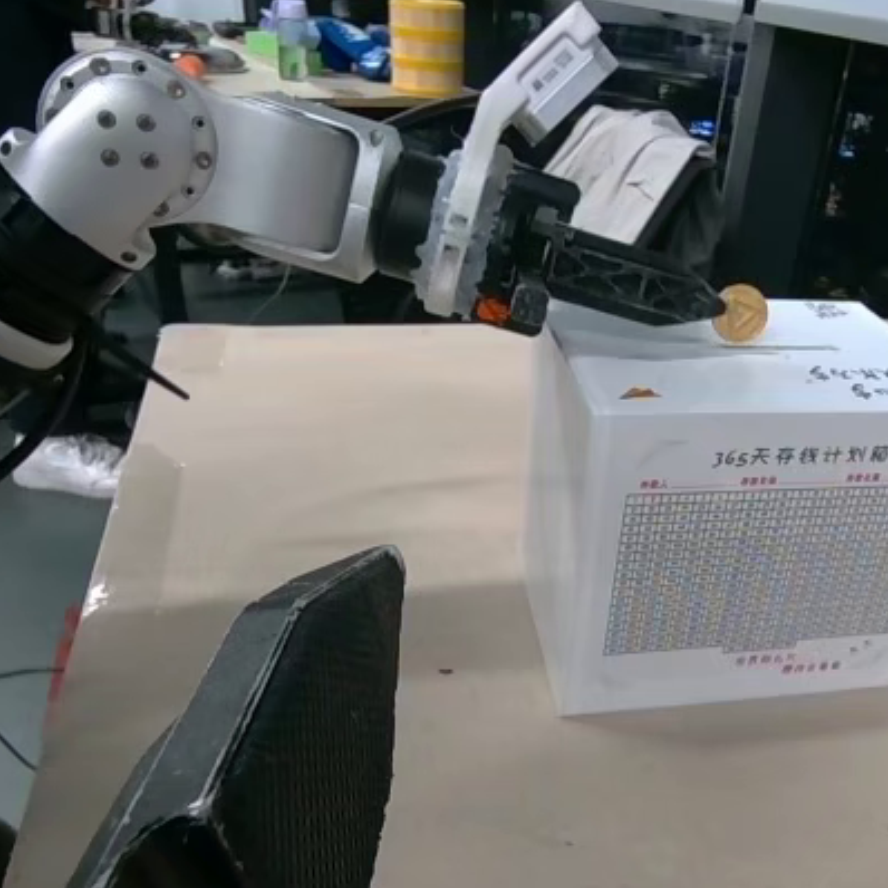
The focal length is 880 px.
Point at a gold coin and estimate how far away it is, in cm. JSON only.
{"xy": [744, 322], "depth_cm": 36.1}
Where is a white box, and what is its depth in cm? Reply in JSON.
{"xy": [728, 545], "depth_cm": 33.5}
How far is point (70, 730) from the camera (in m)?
0.322
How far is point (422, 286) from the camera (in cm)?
33.5
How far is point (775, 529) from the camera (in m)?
0.336
